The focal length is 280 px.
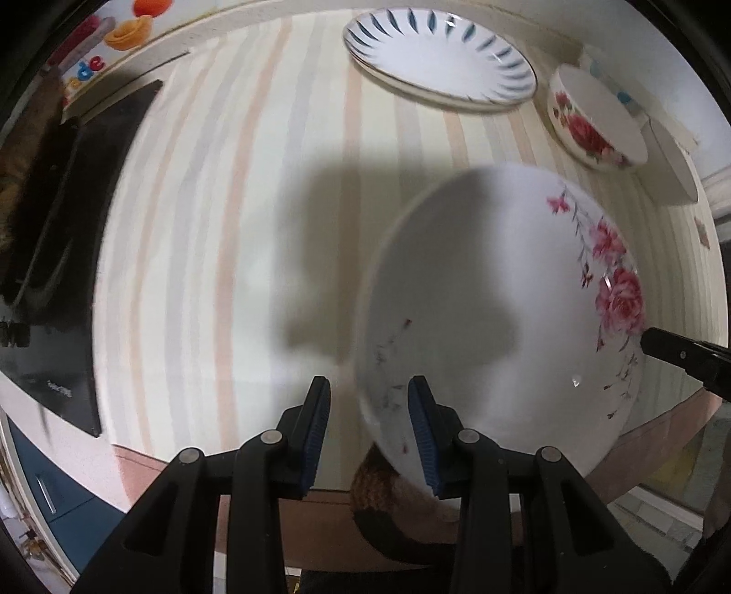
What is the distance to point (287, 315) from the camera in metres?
0.16

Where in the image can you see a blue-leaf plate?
(438,60)

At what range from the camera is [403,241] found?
0.13 meters

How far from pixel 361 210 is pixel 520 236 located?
0.328 ft

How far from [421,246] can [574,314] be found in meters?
0.12

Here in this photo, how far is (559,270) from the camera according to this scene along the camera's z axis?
5.80 inches

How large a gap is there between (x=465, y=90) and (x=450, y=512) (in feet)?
1.10

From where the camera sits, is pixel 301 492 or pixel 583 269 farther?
pixel 583 269

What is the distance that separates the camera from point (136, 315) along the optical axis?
0.16 meters

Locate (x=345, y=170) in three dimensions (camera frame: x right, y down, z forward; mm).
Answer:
(-14, -92, 170)

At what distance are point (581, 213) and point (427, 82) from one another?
6.43 inches

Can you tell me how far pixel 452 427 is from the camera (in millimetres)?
80

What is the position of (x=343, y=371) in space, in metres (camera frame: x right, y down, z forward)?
(-0.013, 0.037, 0.159)

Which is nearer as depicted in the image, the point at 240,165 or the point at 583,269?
the point at 583,269

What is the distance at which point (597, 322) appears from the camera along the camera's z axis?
0.14 metres

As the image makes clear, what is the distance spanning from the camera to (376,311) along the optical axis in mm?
127

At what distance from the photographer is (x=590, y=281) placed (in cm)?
13.8

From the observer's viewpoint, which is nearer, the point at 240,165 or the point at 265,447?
the point at 265,447
